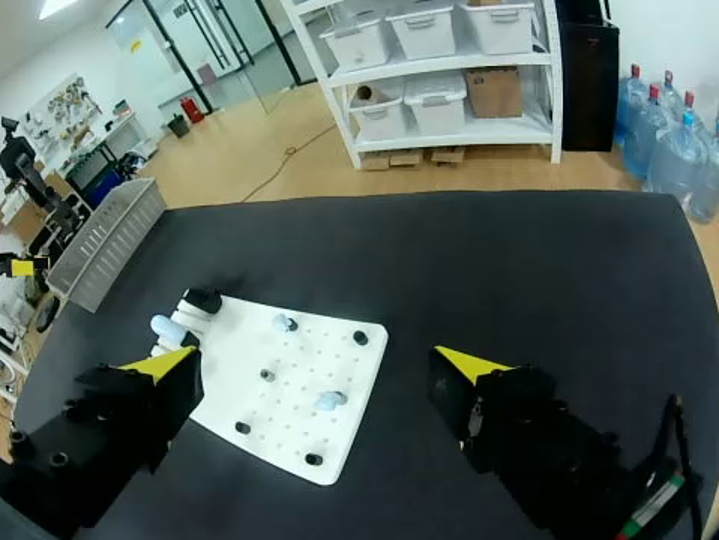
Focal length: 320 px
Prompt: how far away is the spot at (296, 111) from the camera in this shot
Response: Somewhere near 2.71 metres.

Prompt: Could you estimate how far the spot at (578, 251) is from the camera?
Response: It's 0.28 metres away.

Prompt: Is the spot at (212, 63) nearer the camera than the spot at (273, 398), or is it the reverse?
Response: It's the spot at (273, 398).

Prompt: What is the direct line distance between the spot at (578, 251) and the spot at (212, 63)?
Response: It's about 4.47 metres.

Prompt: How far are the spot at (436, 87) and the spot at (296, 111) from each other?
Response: Estimated: 1.79 metres.

